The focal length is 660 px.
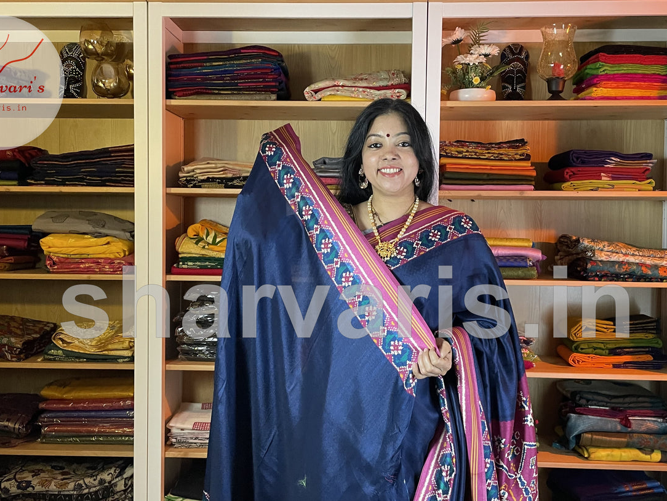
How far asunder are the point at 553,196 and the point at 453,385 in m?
1.28

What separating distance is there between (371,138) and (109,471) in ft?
6.17

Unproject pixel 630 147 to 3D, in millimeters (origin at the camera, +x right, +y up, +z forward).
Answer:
(1288, 446, 2822)

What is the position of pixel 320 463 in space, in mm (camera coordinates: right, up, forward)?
(-29, -485, 1497)

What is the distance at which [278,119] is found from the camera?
9.38ft

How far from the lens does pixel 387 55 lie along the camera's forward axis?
2.88m

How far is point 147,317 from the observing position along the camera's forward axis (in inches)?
100

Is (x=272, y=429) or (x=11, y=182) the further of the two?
(x=11, y=182)

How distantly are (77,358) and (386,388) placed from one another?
167 centimetres

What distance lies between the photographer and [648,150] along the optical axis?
280cm

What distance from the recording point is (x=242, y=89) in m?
2.56

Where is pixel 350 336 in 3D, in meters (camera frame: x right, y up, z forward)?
(0.04, -0.20, 1.50)

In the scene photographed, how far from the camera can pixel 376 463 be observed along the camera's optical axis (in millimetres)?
1460

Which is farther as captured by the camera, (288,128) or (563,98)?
(563,98)

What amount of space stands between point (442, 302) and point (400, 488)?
1.42 feet

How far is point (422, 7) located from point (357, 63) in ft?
1.79

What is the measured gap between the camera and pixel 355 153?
1639mm

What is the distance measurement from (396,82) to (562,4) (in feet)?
2.19

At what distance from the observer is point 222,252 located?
2637 millimetres

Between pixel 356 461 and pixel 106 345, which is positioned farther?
pixel 106 345

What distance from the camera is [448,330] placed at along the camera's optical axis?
4.97 feet
